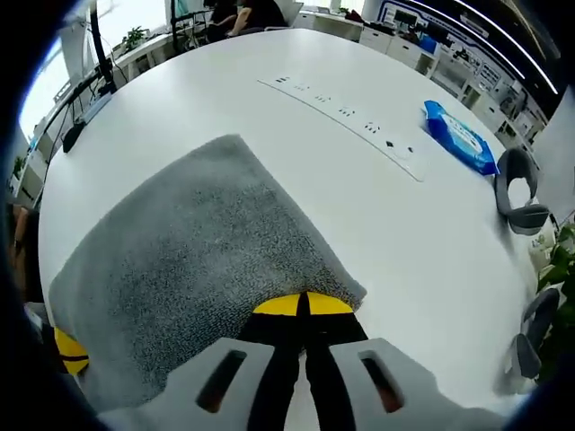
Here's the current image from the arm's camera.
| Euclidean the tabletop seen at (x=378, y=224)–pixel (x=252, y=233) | 0.105 metres |
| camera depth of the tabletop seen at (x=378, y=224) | 0.154 metres |
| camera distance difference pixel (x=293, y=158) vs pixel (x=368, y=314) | 0.060 metres |
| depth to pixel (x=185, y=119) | 0.200 metres |
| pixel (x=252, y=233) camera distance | 0.125 metres |
